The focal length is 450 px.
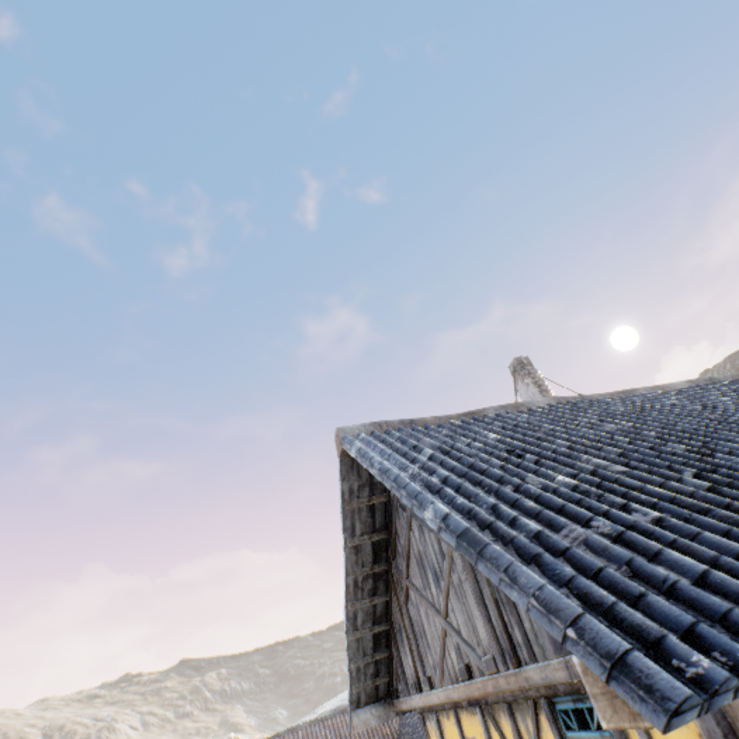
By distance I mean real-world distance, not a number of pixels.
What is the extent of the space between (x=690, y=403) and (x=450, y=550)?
4207 millimetres

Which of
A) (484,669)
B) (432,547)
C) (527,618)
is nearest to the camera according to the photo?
(527,618)

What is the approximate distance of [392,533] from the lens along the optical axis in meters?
6.11

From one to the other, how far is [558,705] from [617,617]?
2.25 m

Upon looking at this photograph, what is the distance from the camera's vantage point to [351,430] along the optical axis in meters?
5.84

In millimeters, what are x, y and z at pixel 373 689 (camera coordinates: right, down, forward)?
(82, 4772, 6814)

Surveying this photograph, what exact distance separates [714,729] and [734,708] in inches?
6.1

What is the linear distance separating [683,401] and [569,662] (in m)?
5.00

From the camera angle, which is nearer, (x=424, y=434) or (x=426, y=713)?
(x=424, y=434)

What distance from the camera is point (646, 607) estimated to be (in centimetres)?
194

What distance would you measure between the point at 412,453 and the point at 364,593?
9.69ft

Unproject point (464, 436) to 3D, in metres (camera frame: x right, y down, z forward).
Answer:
(1.16, 0.83, 5.37)

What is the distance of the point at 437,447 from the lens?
482 centimetres

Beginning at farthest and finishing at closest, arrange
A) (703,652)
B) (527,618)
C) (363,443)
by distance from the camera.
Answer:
1. (363,443)
2. (527,618)
3. (703,652)

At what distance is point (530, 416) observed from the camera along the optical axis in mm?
5950

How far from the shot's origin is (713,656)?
166 centimetres

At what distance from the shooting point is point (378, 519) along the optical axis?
6.23m

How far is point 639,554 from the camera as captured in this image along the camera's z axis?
2.38 meters

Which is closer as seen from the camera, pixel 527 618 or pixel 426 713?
pixel 527 618

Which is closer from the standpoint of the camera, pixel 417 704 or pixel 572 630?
pixel 572 630

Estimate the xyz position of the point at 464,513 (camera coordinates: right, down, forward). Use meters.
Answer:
(0.67, 1.01, 3.11)

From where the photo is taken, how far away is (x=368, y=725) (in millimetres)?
6665

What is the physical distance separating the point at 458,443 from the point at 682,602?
3.16 m
